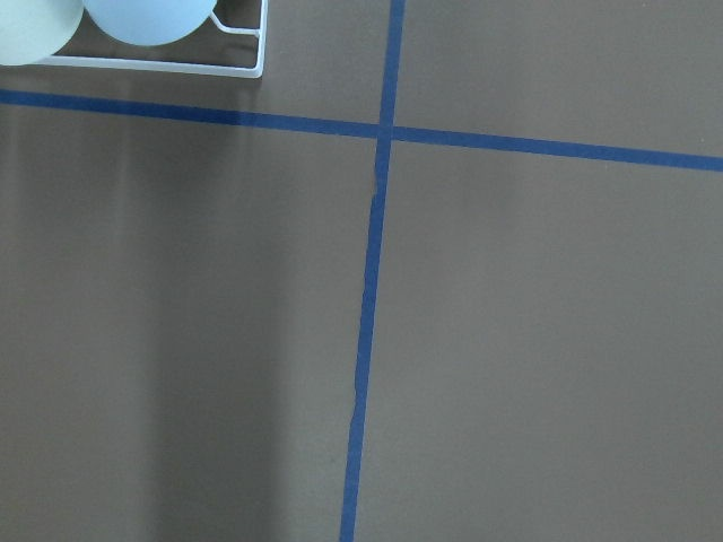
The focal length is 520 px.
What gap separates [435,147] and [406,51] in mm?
69

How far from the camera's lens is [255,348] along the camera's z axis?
1.197 ft

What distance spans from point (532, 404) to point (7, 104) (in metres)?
0.421

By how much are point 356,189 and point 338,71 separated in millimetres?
82

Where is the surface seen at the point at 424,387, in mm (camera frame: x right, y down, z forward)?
(43, 83, 367)

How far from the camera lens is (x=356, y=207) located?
0.363 m

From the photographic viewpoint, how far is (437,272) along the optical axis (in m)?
0.365

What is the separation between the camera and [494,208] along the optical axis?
36.5 cm

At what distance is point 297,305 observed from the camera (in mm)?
365

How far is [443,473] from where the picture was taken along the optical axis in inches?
14.51

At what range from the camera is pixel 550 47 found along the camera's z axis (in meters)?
0.363

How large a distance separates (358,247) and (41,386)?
0.242 m

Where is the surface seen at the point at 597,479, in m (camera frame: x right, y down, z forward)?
(0.166, 0.149, 0.370)

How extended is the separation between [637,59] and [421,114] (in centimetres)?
15.6

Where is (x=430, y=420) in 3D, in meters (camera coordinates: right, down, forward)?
(0.048, 0.107, 0.368)

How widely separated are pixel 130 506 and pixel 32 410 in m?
0.096

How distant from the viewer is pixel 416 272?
14.38 inches

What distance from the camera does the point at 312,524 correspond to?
368 millimetres
